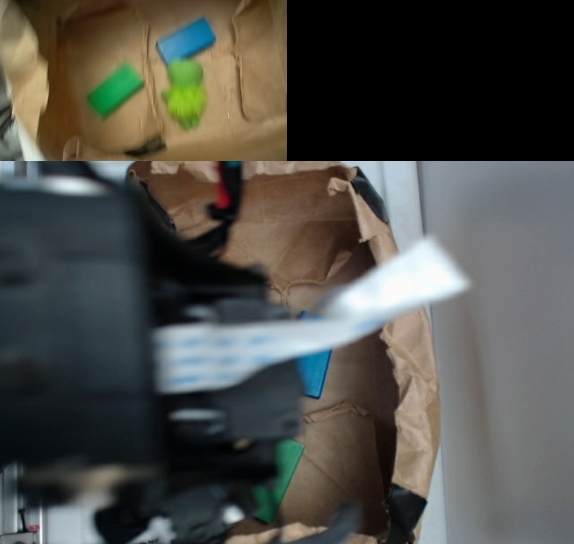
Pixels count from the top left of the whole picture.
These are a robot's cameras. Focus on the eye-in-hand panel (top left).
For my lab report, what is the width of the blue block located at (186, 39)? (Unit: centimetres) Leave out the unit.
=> 3.3
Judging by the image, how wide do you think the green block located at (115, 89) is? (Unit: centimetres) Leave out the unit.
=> 3.4
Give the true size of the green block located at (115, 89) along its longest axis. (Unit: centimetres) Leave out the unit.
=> 6.5
